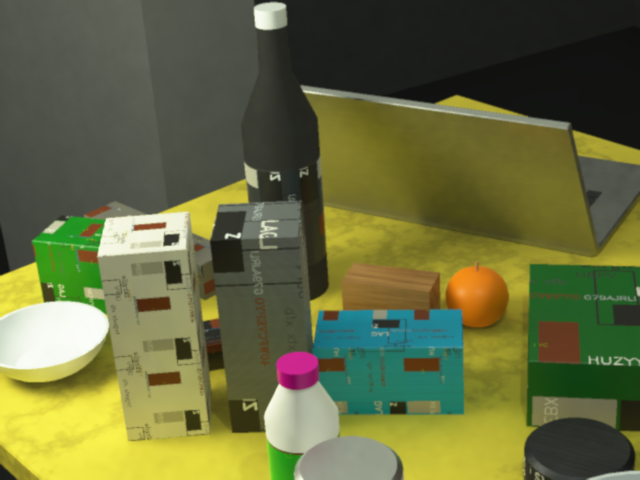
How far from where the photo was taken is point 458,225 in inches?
52.65

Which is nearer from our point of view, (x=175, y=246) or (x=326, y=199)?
(x=175, y=246)

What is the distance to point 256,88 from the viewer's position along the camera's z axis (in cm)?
114.8

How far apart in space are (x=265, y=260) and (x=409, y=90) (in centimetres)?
331.4

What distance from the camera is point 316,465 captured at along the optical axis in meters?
0.809

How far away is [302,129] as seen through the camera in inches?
45.15

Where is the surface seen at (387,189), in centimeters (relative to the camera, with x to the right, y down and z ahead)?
(7.5, -5.6, 133.6)

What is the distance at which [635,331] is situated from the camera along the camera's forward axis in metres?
1.015

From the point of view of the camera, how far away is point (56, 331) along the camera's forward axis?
1183 millimetres

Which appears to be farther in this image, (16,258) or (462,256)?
(16,258)

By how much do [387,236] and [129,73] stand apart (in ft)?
2.830

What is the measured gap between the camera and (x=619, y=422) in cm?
99.8

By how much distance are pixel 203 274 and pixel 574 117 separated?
2.850m

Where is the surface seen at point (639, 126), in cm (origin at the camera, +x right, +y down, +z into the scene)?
(101.2, -35.9, 378.2)

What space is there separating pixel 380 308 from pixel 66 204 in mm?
1413

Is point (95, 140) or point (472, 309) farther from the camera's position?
point (95, 140)

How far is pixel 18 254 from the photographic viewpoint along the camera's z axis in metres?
2.725
